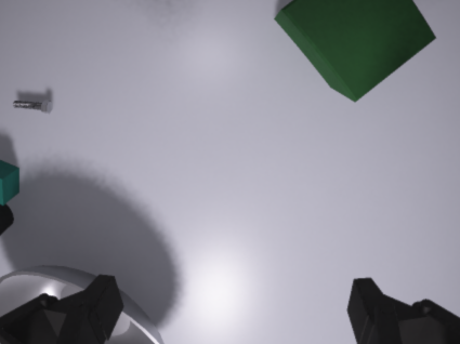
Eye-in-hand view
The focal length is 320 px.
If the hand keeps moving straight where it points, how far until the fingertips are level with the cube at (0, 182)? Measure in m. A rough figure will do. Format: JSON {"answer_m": 0.07}
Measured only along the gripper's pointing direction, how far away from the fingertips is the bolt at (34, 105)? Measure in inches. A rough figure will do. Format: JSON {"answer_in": 3}
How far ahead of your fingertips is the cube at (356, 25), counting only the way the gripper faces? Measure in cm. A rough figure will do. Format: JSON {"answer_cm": 4}
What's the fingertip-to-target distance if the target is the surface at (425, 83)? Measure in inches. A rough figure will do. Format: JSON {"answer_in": 6}
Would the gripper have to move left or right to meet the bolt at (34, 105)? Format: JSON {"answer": "left"}
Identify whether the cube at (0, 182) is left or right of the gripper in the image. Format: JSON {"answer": "left"}
